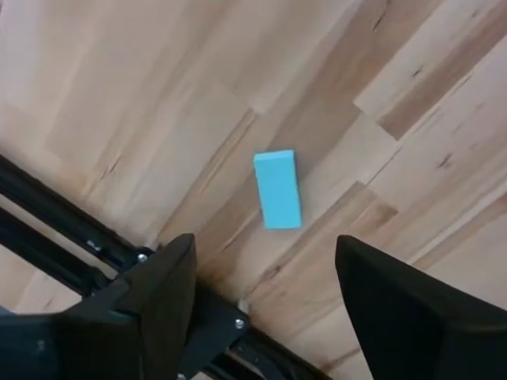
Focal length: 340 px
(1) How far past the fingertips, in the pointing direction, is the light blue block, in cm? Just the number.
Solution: 15.2
